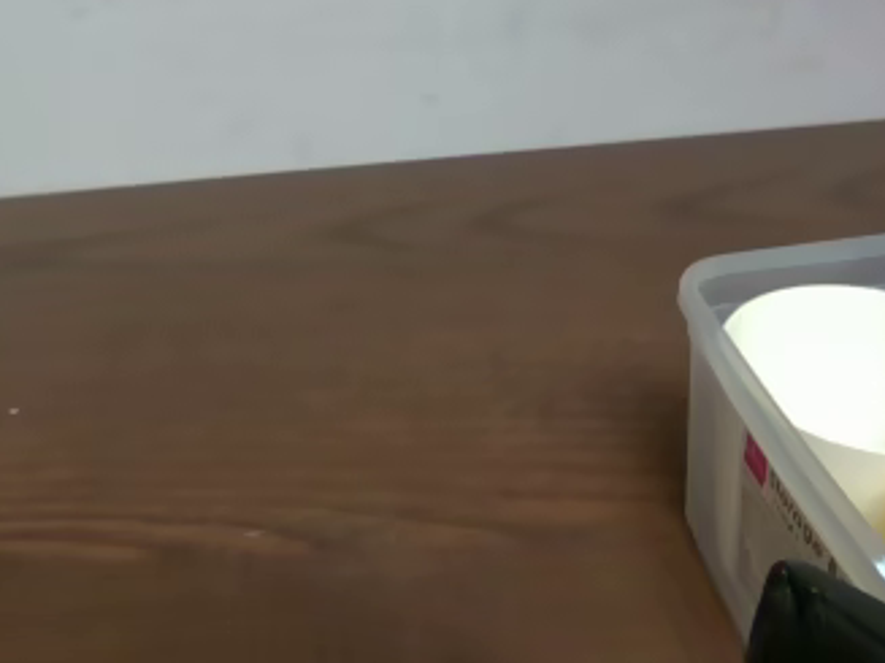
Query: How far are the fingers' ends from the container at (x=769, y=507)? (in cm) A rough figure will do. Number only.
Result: 17
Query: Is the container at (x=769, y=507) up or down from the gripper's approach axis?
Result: down
